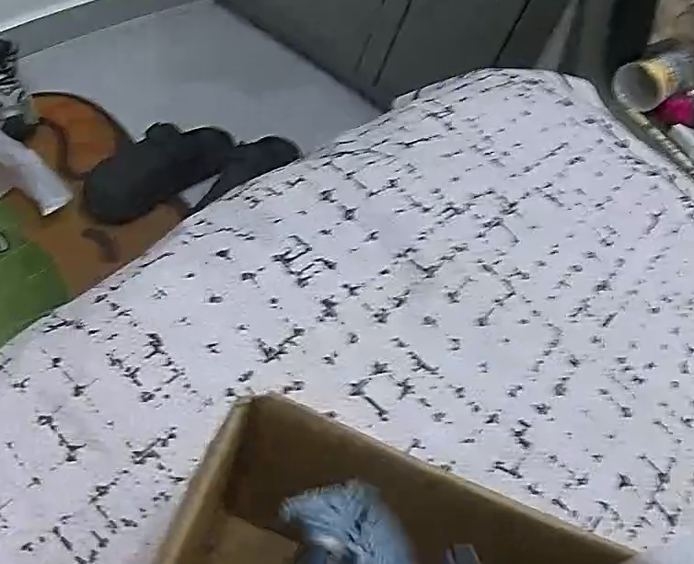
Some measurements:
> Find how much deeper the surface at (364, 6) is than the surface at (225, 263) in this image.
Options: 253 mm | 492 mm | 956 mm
956 mm
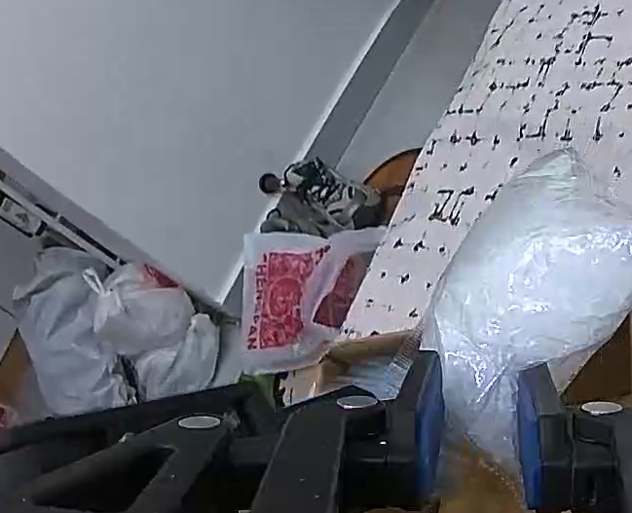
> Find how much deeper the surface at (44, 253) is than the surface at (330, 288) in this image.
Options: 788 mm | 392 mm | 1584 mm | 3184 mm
392 mm
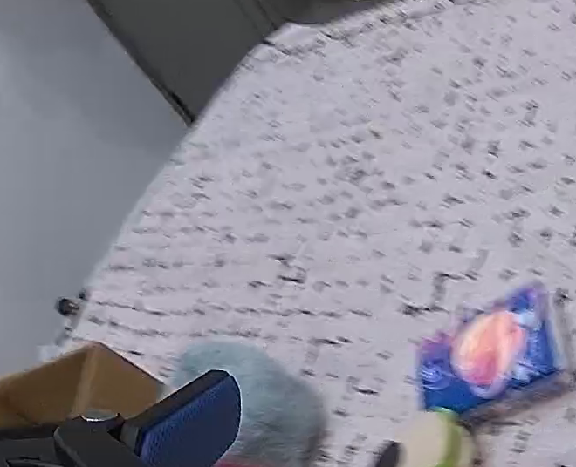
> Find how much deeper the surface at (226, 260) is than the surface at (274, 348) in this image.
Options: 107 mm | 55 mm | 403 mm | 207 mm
107 mm
